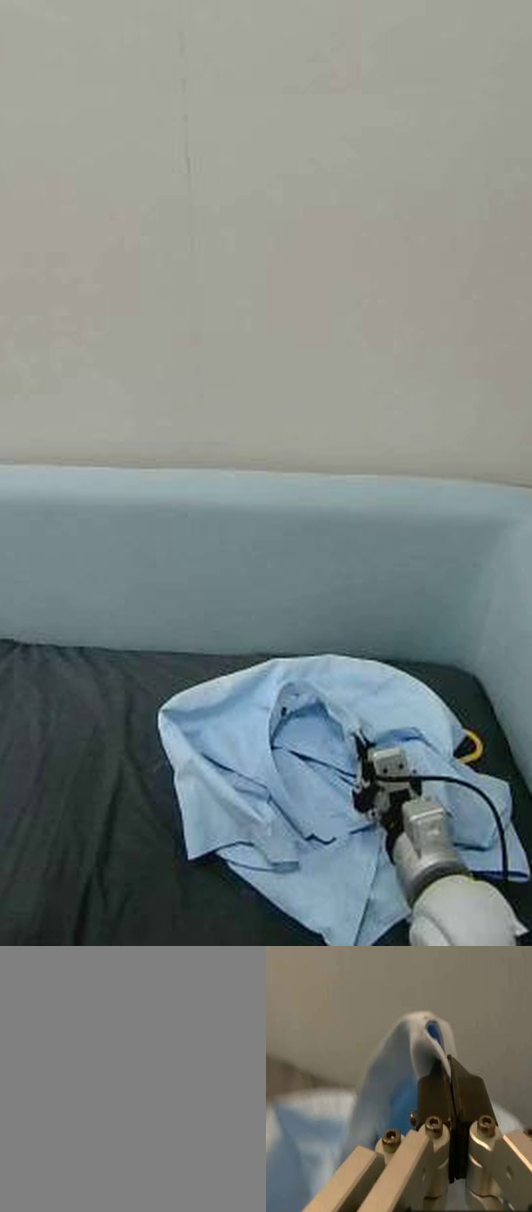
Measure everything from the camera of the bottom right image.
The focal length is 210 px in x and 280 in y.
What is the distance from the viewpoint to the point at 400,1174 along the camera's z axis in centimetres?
6.9

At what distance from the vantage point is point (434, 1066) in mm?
140

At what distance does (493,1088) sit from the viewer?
467 mm

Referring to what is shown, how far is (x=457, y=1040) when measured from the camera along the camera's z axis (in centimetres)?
47.7

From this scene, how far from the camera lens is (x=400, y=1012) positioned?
521 millimetres

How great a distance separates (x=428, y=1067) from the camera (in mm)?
142

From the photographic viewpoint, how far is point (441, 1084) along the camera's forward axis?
122 mm

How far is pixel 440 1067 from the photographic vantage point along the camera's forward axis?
0.451 feet
